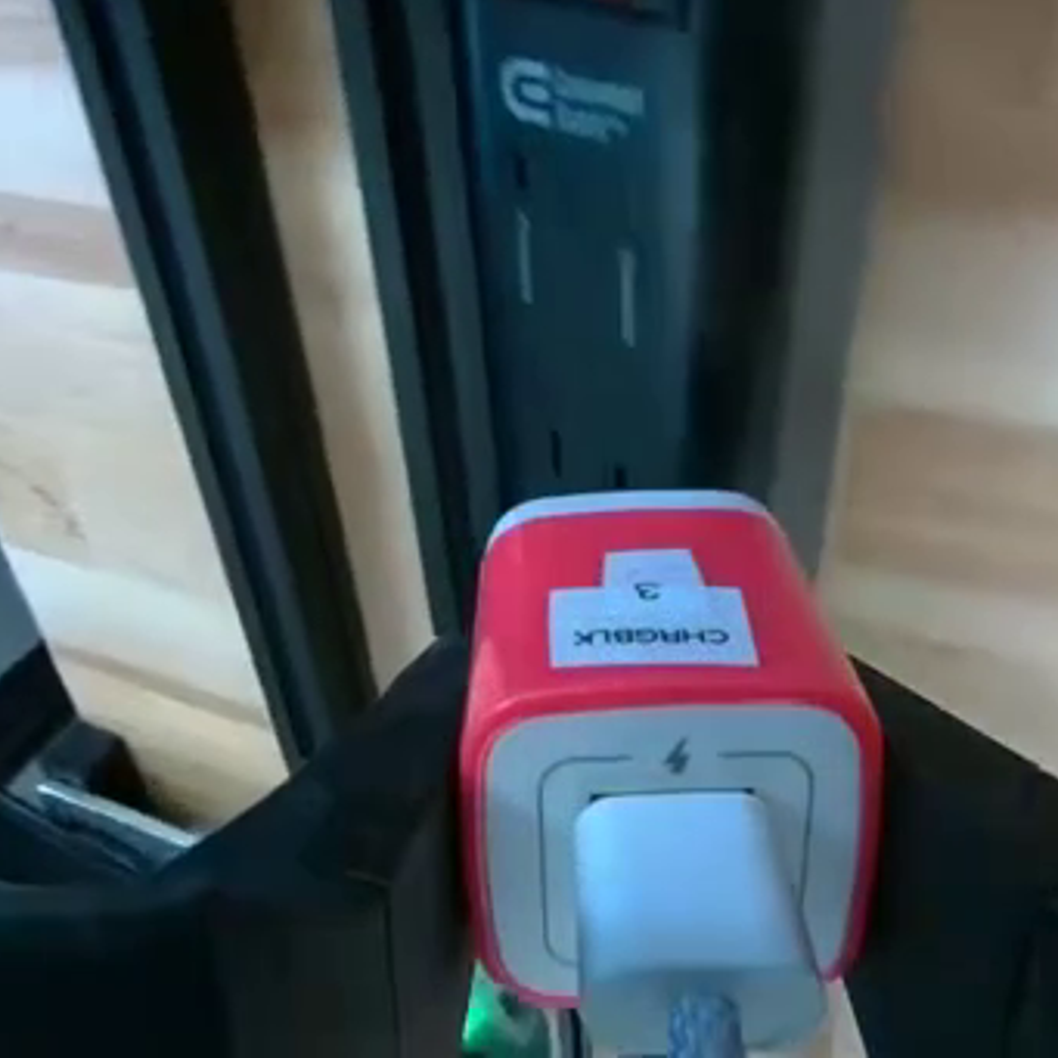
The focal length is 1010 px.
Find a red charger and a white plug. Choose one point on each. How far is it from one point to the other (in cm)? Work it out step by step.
Red charger: at (662, 684), depth ≈ 7.4 cm
White plug: at (690, 923), depth ≈ 6.9 cm
Gap in the image plane ≈ 1.6 cm
Depth gap = 7.4 − 6.9 = 0.5 cm
Distance = √(gap in the image plane² + depth gap²) = √(1.6² + 0.5²) = 1.7 cm
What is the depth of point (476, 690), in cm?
7.7
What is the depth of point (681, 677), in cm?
7.5
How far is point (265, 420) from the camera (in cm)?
20.8
